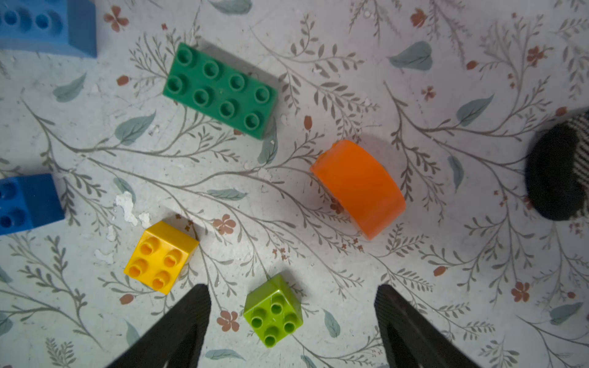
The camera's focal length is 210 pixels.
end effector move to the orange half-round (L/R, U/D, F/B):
Right by 3.9 centimetres, up by 2.9 centimetres and forward by 4.6 centimetres
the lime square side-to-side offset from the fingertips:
Left by 1.4 centimetres
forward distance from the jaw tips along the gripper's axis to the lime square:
2.9 centimetres
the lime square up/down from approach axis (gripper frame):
Down by 5.2 centimetres
